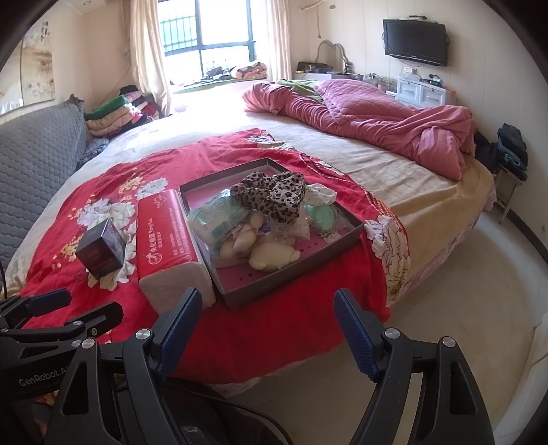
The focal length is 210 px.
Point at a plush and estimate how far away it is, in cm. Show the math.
Position in the image: (269, 257)
Edge pixels: (250, 255), (298, 258)
Apparent span = sqrt((298 - 250)^2 + (258 - 255)^2) = 48 px
Actual span: about 5.8 cm
Distance from the camera = focal length * actual span / apparent span = 210 * 5.8 / 48 = 25.4 cm
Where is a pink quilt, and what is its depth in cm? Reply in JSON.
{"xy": [434, 136], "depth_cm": 47.9}
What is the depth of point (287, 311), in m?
0.248
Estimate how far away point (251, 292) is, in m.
0.245
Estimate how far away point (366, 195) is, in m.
0.383
